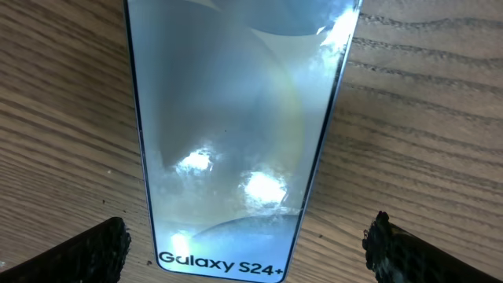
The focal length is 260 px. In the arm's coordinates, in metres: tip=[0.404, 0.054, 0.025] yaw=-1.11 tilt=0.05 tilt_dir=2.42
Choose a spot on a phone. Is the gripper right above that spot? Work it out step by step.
Phone: pixel (238, 60)
Spot straight below the gripper: (252, 194)
Gap right in the image ≈ -0.006 m
Gap up in the image ≈ 0.059 m
Image right, in the arm's axes = (cos(yaw), sin(yaw)) = (cos(-1.11), sin(-1.11)) = (0.445, -0.896)
Image up, in the arm's axes = (-sin(yaw), cos(yaw)) = (0.896, 0.445)
Move = gap right × image right + gap up × image up = -0.006 × (0.445, -0.896) + 0.059 × (0.896, 0.445) = (0.050, 0.032) m
New position = tip + move = (0.404, 0.054) + (0.050, 0.032) = (0.454, 0.086) m
Distance to move = √(0.050² + 0.032²) = 0.059 m
Lined up (within 0.02 m)? 0.059 ≥ 0.02, so no
